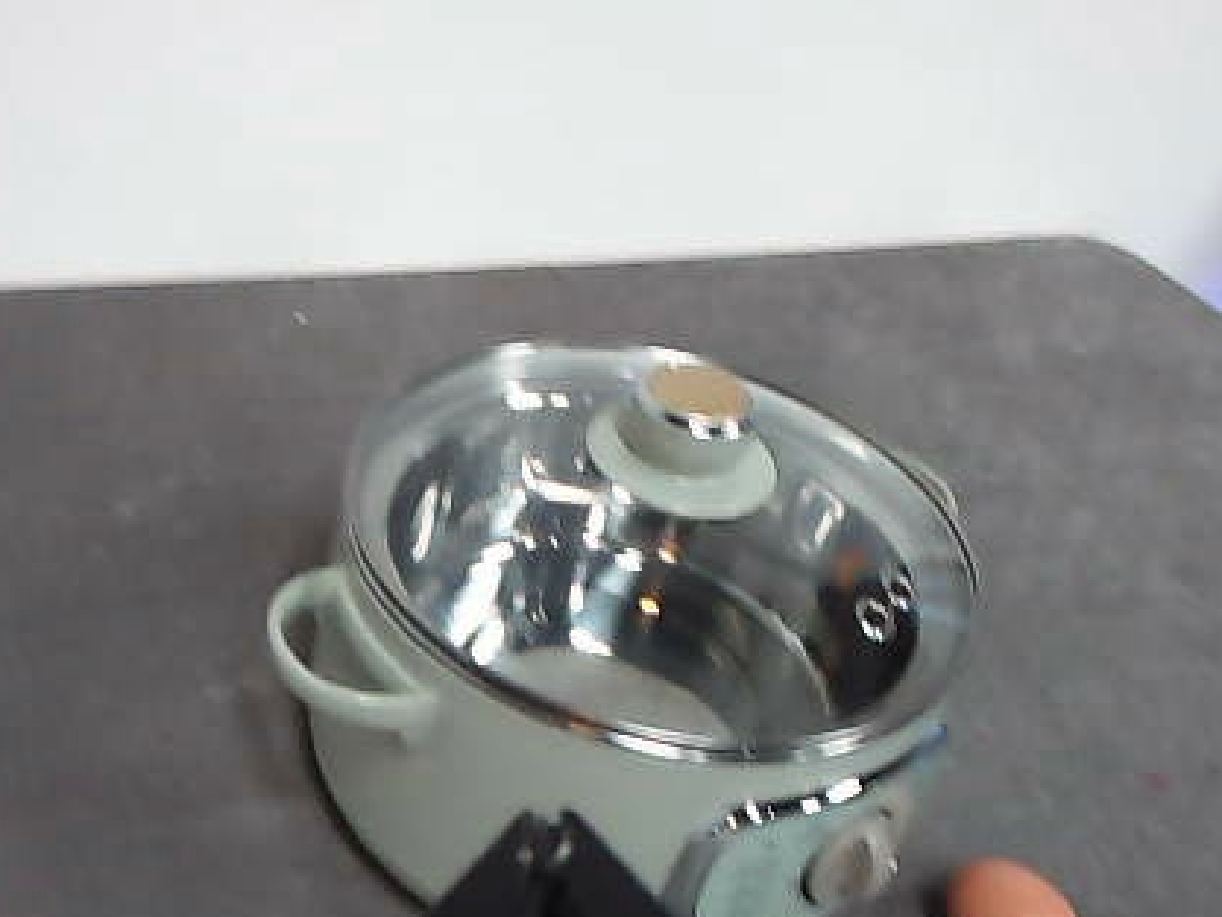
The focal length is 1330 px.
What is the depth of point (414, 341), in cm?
83.2
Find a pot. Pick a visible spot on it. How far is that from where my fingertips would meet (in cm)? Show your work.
Where the fingertips would meet: at (544, 856), depth ≈ 13.3 cm
Pot: at (631, 593), depth ≈ 61.6 cm
Ahead = object depth - fingertip depth = 61.6 - 13.3 = 48.3 cm
Right of the fingertips ≈ 4.0 cm
Down from the fingertips ≈ -2.4 cm
Straight-line distance = √(ahead² + right² + down²) = √(48.3² + 4.0² + (-2.4)²) = 48.5 cm
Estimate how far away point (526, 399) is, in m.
0.553
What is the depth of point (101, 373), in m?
0.743
